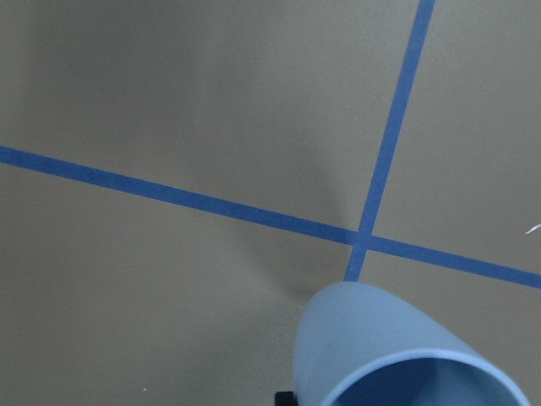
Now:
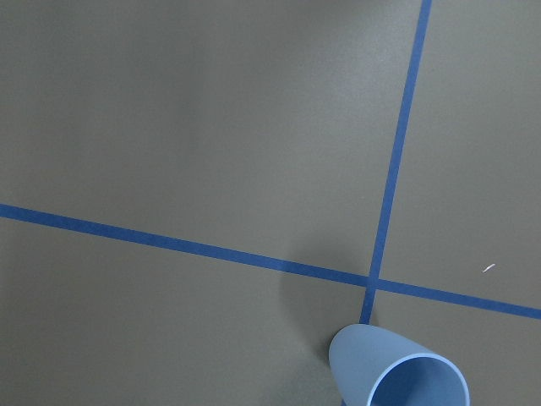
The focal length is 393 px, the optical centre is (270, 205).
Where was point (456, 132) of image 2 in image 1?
[509, 24]
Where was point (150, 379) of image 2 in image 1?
[56, 346]
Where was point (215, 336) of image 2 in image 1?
[141, 298]
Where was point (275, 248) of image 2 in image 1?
[224, 185]
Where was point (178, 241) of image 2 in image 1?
[86, 169]
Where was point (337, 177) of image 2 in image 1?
[320, 86]
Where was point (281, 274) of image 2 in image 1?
[233, 220]
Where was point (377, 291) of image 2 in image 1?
[368, 251]
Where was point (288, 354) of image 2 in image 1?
[240, 327]
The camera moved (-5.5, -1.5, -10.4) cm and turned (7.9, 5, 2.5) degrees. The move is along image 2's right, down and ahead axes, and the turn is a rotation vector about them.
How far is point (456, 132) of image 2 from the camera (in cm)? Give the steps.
Match in image 1: (509, 24)
Lens distortion: small
With the camera's turn undone = (509, 24) rotated by (-7.9, -5, -2.5) degrees = (448, 84)
Shift in y = 84 - 132 = -48 px
Pixels from centre = 84 - 205 = -121 px
Depth = (focal length × move down - pixels from centre × move ahead) / shift = (393 × (-1.5) - (-121) × (-10.4)) / (-48) = (-589.5 - 1258.4) / (-48) = -1847.9 / (-48) = 38.5 cm
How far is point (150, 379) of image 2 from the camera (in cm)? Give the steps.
Match in image 1: (56, 346)
Lens distortion: small
With the camera's turn undone = (56, 346) rotated by (-7.9, -5, -2.5) degrees = (1, 432)
Shift in x = 1 - 150 = -149 px
Pixels from centre = 1 - 270 = -269 px
Depth = (focal length × move right - pixels from centre × move ahead) / shift = (393 × (-5.5) - (-269) × (-10.4)) / (-149) = (-2161.5 - 2797.6) / (-149) = -4959.1 / (-149) = 33.3 cm
